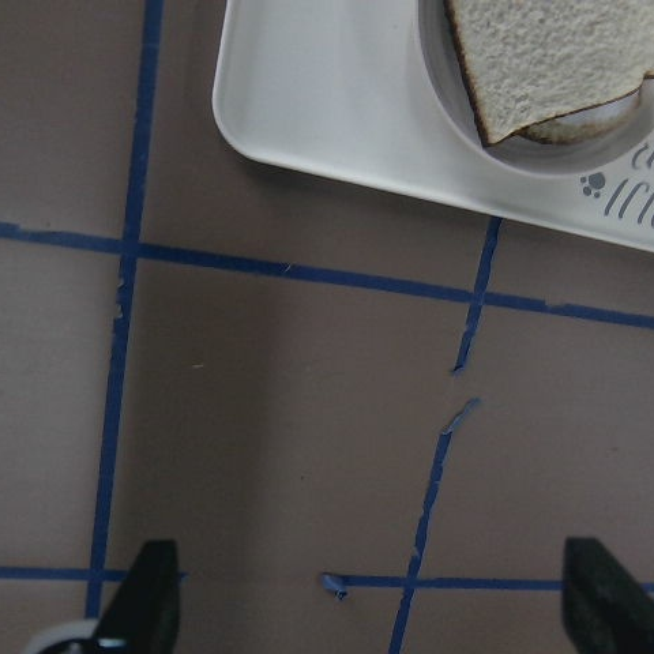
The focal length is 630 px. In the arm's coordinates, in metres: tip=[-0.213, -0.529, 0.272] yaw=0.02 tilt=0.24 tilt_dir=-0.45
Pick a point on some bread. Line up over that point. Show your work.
Bread: pixel (540, 60)
Spot straight below the gripper: (249, 328)
Offset right in the image ≈ 0.180 m
Offset up in the image ≈ 0.164 m
Image right, in the arm's axes = (cos(yaw), sin(yaw)) = (cos(0.02), sin(0.02)) = (1.000, 0.020)
Image up, in the arm's axes = (-sin(yaw), cos(yaw)) = (-0.020, 1.000)
Move = offset right · image right + offset up · image up = 0.180 · (1.000, 0.020) + 0.164 · (-0.020, 1.000) = (0.177, 0.168) m
Target = tip + move = (-0.213, -0.529) + (0.177, 0.168) = (-0.036, -0.361) m
Length of the move = √(0.177² + 0.168²) = 0.244 m
Already lined up (within 0.02 m)? 0.244 ≥ 0.02, so no
